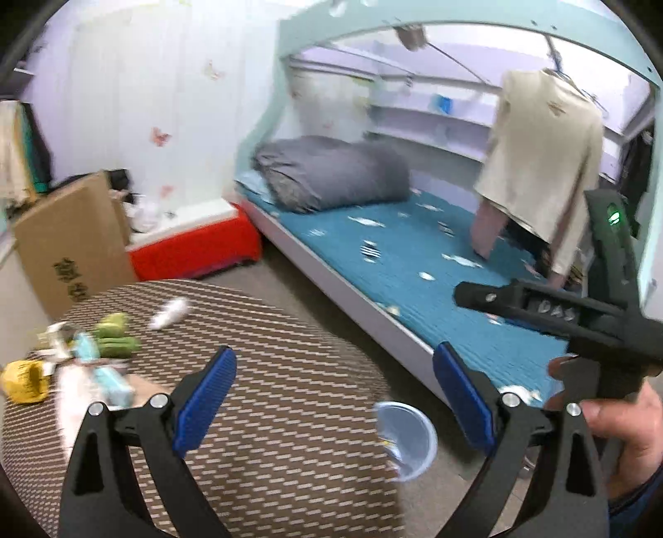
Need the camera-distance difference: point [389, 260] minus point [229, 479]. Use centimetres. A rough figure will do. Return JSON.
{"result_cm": 82}

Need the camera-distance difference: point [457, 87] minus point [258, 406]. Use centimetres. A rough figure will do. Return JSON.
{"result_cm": 102}

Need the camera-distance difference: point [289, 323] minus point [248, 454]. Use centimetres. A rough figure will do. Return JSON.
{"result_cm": 13}

